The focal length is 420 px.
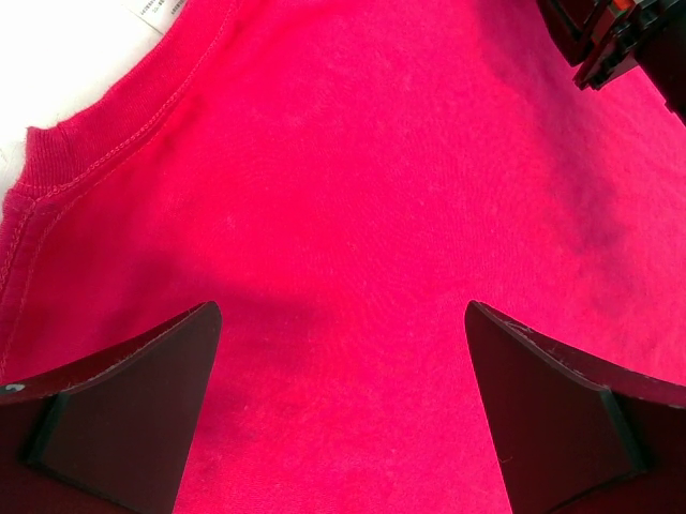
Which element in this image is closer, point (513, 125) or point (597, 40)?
point (597, 40)

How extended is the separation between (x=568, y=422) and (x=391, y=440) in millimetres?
130

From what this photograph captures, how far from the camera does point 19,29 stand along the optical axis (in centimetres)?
14.6

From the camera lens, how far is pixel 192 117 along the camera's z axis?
16.7 centimetres

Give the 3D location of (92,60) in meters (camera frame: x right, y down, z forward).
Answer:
(-0.095, -0.076, 0.155)

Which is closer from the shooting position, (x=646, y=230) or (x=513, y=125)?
(x=513, y=125)

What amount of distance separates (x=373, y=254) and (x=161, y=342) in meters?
0.118

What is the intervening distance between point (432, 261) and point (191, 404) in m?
0.140

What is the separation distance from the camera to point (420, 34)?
23.3 cm

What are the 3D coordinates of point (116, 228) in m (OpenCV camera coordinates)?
(-0.082, -0.013, 0.149)

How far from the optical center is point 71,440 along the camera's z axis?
7.1 cm

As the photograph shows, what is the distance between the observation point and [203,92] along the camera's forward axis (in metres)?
0.170

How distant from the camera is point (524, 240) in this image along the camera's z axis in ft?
0.848

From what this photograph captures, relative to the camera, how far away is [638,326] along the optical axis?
0.311 metres

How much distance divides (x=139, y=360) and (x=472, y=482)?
192 millimetres

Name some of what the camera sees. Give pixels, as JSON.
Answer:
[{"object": "white neck tag", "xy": [157, 8]}]

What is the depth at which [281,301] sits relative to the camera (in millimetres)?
178

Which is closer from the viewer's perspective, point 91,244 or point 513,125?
point 91,244
